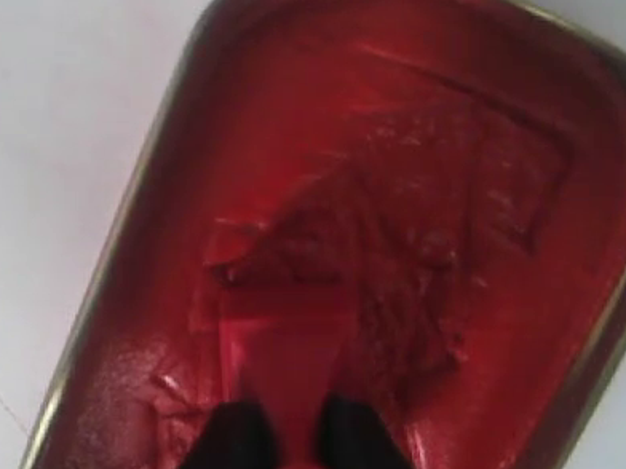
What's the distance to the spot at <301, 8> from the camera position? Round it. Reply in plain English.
It's about 12 centimetres away.
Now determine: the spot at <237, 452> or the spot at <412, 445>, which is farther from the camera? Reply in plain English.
That's the spot at <412, 445>.
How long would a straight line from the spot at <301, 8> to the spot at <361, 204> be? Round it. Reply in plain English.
Around 3 centimetres.
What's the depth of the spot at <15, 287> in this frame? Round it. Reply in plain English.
Its depth is about 14 centimetres.
